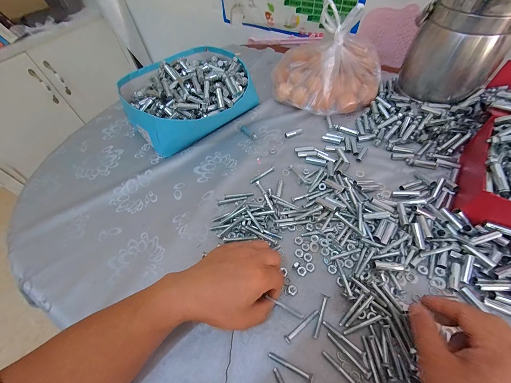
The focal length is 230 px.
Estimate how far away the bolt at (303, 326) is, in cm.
29.5
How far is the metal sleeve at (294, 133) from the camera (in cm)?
50.5
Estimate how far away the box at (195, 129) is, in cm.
53.0
